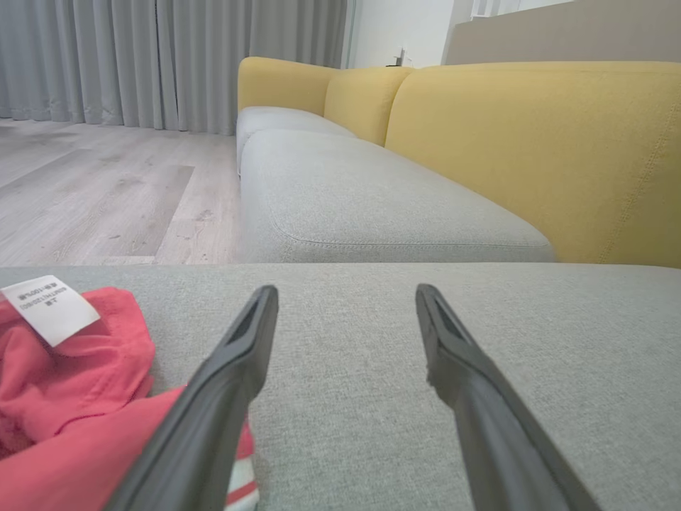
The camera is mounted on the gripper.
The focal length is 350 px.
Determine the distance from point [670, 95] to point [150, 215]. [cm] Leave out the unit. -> 150.9
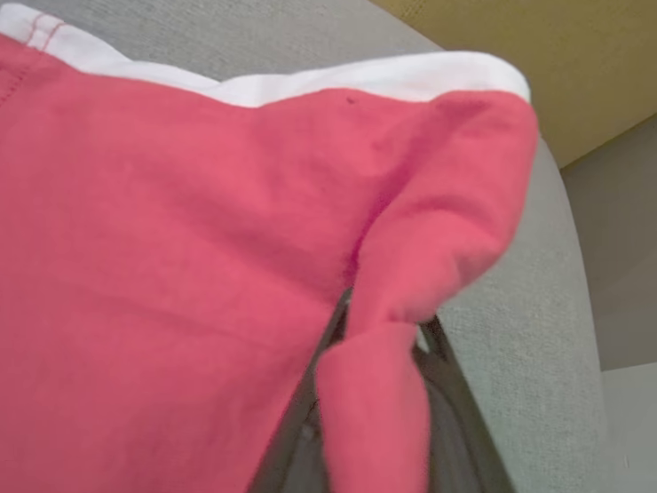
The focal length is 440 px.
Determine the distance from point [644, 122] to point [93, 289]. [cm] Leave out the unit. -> 51.9
